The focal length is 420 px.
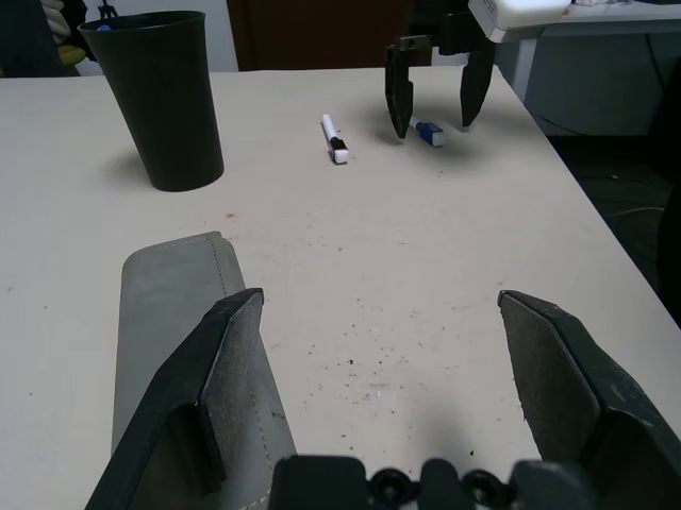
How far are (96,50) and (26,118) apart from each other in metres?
0.33

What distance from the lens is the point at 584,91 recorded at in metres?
1.79

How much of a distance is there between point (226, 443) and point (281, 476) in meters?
0.03

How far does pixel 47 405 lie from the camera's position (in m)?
0.17

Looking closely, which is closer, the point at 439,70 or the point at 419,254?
the point at 419,254

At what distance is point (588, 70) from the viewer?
5.680 feet

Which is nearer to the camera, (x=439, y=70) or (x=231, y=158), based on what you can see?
(x=231, y=158)

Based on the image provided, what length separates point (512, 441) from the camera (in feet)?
0.50

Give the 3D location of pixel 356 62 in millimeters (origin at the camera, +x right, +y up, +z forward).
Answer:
(64, 871, 1821)

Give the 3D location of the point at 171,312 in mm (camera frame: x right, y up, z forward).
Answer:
(-72, -23, 177)

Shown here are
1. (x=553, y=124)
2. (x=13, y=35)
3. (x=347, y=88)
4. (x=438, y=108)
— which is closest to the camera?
(x=438, y=108)

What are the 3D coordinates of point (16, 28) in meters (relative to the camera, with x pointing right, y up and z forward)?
(-0.968, 0.691, 1.222)

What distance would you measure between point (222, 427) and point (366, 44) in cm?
194.7

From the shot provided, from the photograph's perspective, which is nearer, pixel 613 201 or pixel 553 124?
pixel 613 201

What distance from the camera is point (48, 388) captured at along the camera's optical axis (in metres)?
0.18

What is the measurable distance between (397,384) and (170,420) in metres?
0.12

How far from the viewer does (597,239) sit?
246 mm

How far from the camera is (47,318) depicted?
0.712 ft

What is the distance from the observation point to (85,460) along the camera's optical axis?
154 mm

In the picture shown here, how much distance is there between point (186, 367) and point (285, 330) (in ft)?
0.40

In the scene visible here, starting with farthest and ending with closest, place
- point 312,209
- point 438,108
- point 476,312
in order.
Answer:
point 438,108, point 312,209, point 476,312

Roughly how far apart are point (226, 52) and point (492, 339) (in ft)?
6.68

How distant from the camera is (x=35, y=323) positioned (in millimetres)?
214
